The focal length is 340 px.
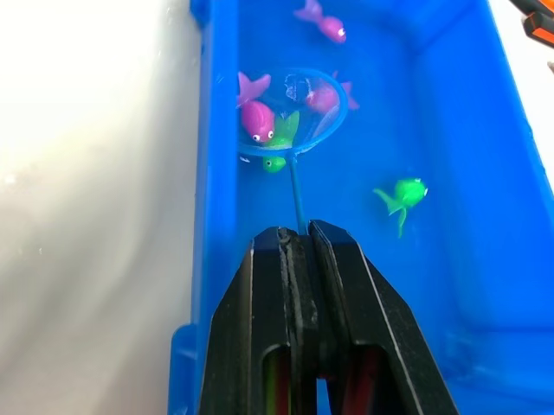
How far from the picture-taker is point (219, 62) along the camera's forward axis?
132 millimetres

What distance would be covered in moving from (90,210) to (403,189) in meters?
0.186

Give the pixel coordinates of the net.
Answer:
[297, 110]

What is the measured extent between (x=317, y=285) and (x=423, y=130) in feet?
0.781

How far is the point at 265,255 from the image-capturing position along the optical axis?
0.227 ft

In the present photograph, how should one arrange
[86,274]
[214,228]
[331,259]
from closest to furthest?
[331,259] → [214,228] → [86,274]

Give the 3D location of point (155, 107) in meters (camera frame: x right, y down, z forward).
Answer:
(-0.073, -0.059, 0.202)

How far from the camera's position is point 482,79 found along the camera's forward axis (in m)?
0.235

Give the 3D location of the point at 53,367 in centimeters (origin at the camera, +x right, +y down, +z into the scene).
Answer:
(-9.9, 7.2, 14.7)

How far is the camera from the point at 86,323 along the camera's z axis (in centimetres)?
15.7

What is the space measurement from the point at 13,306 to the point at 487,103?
0.298 m

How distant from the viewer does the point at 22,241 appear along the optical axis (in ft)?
0.517

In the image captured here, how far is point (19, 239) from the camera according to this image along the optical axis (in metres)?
0.158

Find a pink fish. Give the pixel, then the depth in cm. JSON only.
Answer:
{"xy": [258, 118], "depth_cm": 17.8}

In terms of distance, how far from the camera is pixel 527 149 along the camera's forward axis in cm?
20.6

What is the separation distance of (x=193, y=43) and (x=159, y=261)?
0.146 meters

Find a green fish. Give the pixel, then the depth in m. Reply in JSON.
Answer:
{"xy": [283, 130], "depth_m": 0.179}

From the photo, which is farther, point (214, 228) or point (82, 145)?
point (82, 145)

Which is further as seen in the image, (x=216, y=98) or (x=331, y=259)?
(x=216, y=98)

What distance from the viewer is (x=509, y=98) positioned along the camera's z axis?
0.219 meters
